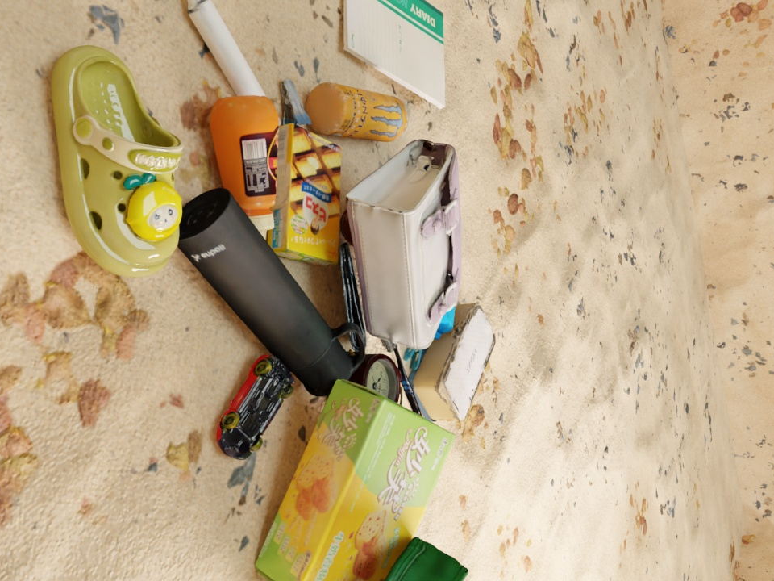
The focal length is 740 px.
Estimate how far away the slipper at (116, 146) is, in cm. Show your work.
Opposite edges: (103, 48), (132, 276)
Real size across the view ≈ 18.4 cm
Size in pixels = √((132 − 103)² + (276 − 48)²) = 230 px
Distance = focal length × real size / size in pixels = 740 × 18.4 / 230 = 59.2 cm
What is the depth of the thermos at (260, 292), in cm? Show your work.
Opposite edges: (185, 204), (350, 377)
Real size across the view ≈ 23.4 cm
Size in pixels = √((350 − 185)² + (377 − 204)²) = 239 px
Distance = focal length × real size / size in pixels = 740 × 23.4 / 239 = 72.5 cm
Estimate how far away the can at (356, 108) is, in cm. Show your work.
Opposite edges: (304, 104), (408, 121)
Real size across the view ≈ 12.6 cm
Size in pixels = √((408 − 304)² + (121 − 104)²) = 105 px
Distance = focal length × real size / size in pixels = 740 × 12.6 / 105 = 88.8 cm
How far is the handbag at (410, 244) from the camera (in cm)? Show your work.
Opposite edges: (412, 141), (421, 349)
Real size across the view ≈ 23.6 cm
Size in pixels = √((421 − 412)² + (349 − 141)²) = 208 px
Distance = focal length × real size / size in pixels = 740 × 23.6 / 208 = 84.0 cm
